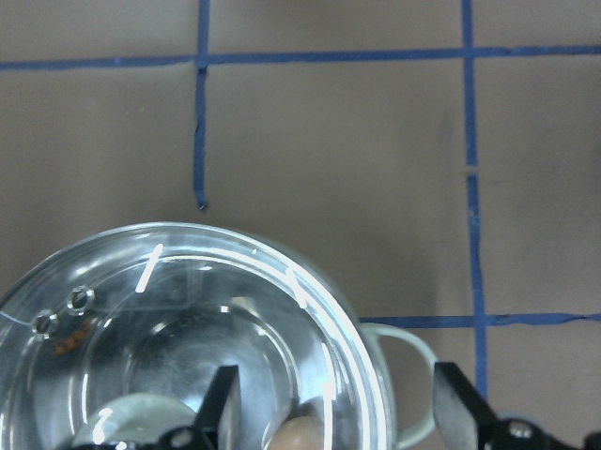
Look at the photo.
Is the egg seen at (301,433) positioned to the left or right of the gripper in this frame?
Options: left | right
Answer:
left
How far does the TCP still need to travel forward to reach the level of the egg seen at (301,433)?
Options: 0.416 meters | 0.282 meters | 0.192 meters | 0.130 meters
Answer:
0.130 meters
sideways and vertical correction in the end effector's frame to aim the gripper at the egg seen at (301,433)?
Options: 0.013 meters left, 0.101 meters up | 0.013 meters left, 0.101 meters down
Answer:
0.013 meters left, 0.101 meters down
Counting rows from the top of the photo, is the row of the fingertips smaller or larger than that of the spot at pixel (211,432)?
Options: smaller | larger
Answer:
smaller
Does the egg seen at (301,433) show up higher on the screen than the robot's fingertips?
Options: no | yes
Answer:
no
